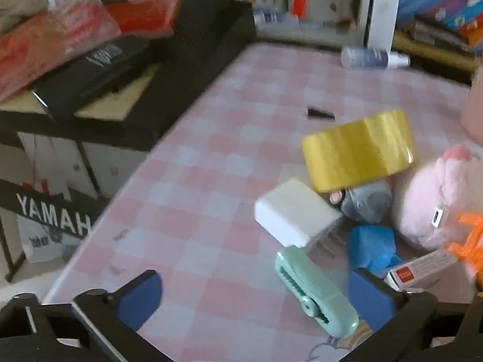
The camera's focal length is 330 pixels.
Counting the pink plush pig at (x=446, y=198) and the mint clip at (x=315, y=293), how many lie further right in the image than the mint clip at (x=315, y=293): none or one?
a. one
b. none
Answer: a.
If the image were displayed upside down on a monitor, which of the white bottle at (x=373, y=58) or the white charger at (x=295, y=218) would a viewer see further down the screen?
a. the white bottle
b. the white charger
Answer: a.
In pixel coordinates, is x of the gold tape roll at (x=360, y=150) minus x of the pink plush pig at (x=446, y=198) negative or positive?
a. negative
b. positive
Answer: a.
